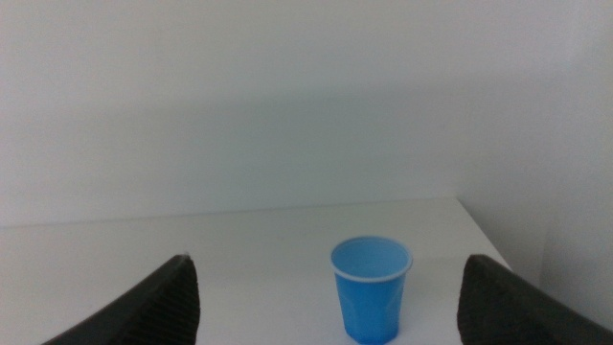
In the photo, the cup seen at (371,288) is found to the right of the gripper.
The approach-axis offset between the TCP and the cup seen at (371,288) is 19cm.
